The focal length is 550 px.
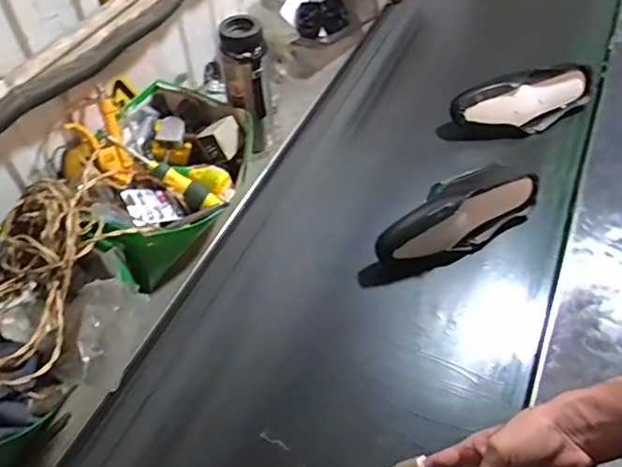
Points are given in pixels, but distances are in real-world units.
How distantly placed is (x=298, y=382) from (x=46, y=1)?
2.044 ft

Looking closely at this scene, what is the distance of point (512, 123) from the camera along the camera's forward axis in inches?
42.97

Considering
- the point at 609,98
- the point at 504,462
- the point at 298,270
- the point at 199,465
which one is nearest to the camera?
the point at 504,462

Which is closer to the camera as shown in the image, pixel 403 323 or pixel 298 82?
pixel 403 323

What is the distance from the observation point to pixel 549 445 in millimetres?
520

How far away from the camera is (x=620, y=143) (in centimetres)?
100.6

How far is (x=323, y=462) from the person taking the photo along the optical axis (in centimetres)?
70.3

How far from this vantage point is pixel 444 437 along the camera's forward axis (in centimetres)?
72.2

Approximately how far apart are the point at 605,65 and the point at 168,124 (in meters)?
0.889

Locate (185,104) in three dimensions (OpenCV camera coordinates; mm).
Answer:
(-226, -232, 967)

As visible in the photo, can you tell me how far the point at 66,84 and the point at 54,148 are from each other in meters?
0.142

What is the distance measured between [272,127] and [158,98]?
22.4cm

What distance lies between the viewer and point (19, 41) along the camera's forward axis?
684mm

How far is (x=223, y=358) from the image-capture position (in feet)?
2.598

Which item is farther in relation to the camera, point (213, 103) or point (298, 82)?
point (298, 82)

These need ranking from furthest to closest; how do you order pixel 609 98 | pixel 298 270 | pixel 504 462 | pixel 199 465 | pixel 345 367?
pixel 609 98, pixel 298 270, pixel 345 367, pixel 199 465, pixel 504 462

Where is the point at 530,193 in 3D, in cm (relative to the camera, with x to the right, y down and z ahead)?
(36.8, -6.7, 93.8)

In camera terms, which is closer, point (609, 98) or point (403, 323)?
point (403, 323)

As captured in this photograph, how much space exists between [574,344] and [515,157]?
1.413 feet

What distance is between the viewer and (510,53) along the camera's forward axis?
138.7 centimetres

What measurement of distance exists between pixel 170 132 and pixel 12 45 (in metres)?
0.299

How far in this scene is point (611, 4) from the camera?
4.669 feet

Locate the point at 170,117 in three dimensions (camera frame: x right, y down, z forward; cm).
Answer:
(-24.6, -20.1, 93.3)
